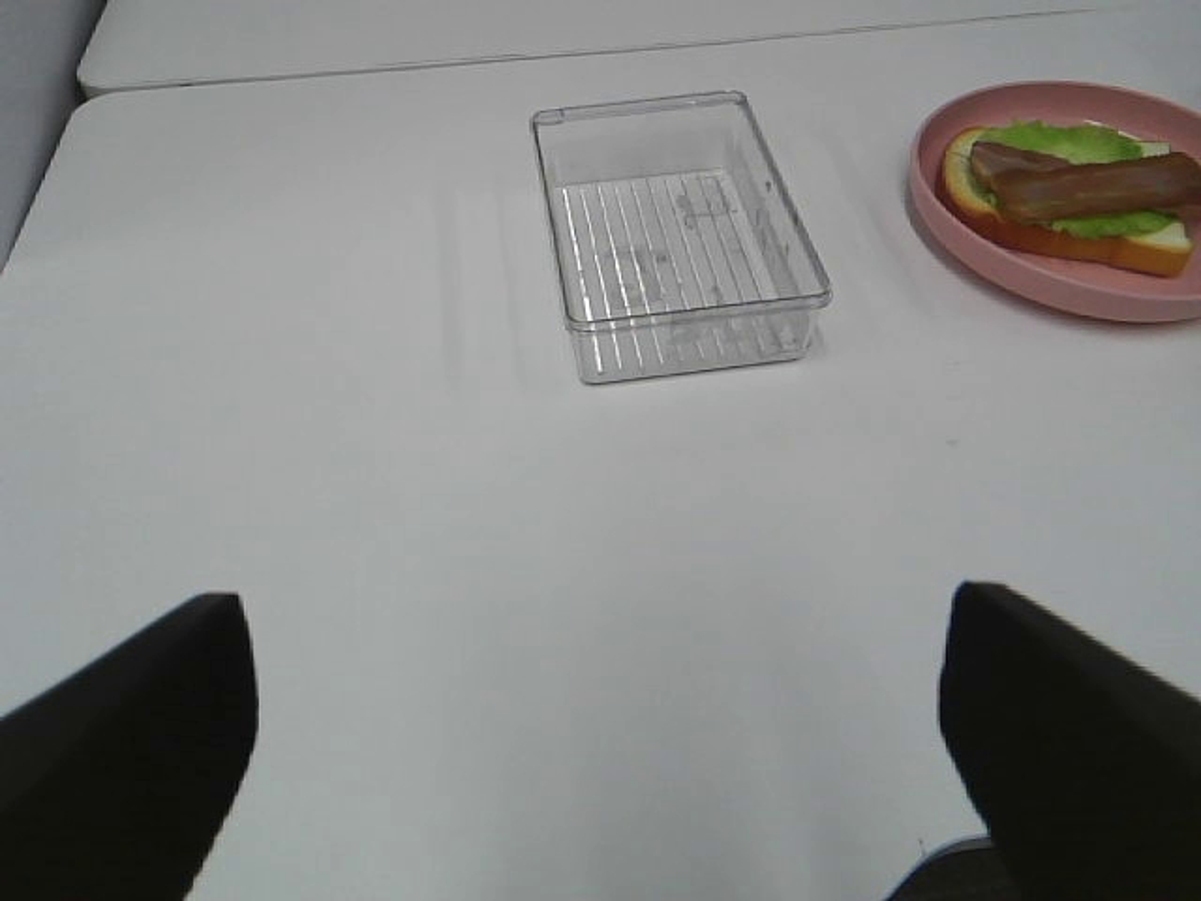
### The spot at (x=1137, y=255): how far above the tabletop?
1.6cm

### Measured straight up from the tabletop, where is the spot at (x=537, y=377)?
0.0cm

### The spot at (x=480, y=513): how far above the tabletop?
0.0cm

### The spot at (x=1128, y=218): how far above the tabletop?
2.8cm

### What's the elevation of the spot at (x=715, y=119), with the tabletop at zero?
3.6cm

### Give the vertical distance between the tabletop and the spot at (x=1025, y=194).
3.5cm

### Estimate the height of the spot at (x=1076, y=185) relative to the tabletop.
3.9cm

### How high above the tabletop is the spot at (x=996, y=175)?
3.5cm

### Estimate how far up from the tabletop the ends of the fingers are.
24.6cm

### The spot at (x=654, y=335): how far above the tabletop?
2.6cm

